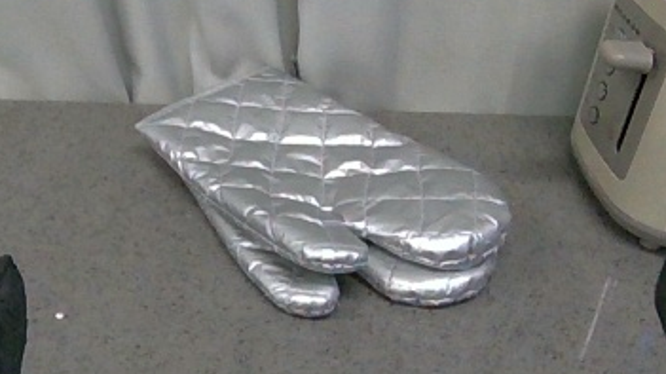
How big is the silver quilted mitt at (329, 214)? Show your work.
True span ≈ 28.0 cm
Endpoints: (145, 120), (477, 290)
Span in pixels = sqrt((477 - 145)^2 + (290 - 120)^2) = 373 px
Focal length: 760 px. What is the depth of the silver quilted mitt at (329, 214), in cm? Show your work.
Depth = focal length * true span / span in pixels = 760 * 28.0 / 373 = 57.1 cm
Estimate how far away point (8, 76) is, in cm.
68.5
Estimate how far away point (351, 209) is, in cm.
51.6
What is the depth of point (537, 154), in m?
0.643
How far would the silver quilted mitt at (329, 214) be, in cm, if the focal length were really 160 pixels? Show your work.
Depth = focal length * true span / span in pixels = 160 * 28.0 / 373 = 12.0 cm
